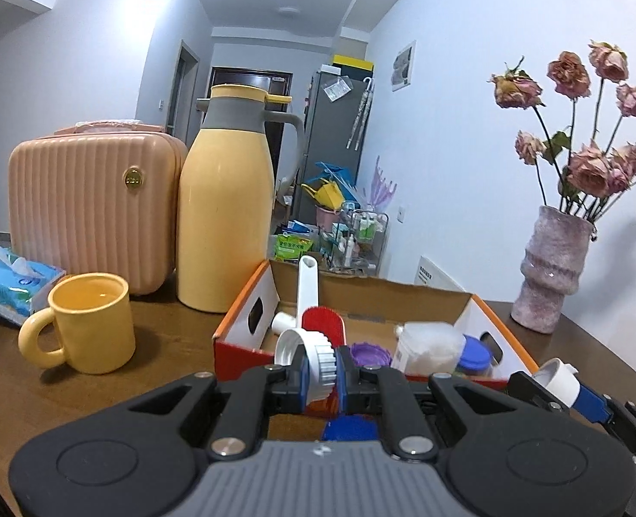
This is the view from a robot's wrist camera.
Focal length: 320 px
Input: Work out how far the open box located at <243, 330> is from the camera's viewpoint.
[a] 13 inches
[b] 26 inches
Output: a
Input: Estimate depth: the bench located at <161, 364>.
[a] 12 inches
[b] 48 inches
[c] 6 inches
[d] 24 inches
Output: a
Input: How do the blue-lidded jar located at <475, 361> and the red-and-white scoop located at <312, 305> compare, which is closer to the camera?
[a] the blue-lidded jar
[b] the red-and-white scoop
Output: a
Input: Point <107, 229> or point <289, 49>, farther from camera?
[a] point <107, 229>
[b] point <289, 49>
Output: b
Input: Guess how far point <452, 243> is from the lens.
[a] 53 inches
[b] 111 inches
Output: a
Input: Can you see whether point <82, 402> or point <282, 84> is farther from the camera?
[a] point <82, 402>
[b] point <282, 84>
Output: b
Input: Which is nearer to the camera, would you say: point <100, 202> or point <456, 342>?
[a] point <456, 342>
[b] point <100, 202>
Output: a
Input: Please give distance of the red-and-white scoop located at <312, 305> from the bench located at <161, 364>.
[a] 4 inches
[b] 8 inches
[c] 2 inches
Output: b
